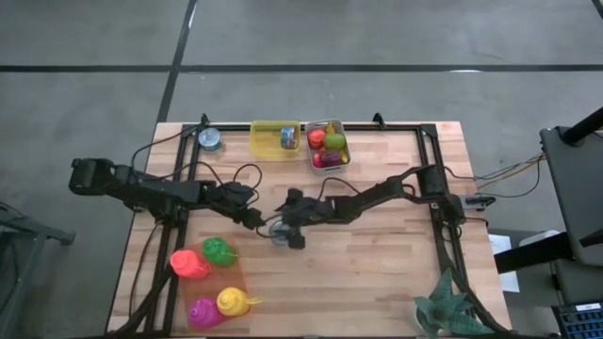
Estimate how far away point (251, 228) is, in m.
0.869
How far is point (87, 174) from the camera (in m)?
0.690
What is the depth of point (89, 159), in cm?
71.3
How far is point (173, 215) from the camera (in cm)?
90.8
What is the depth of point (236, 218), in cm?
91.5
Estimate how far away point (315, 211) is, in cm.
81.0
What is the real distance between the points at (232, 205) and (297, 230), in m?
0.212
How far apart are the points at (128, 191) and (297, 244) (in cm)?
48.8
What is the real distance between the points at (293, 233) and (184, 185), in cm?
35.1
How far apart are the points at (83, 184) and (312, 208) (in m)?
0.548
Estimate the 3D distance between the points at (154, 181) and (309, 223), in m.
0.444
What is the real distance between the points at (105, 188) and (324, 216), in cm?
55.2
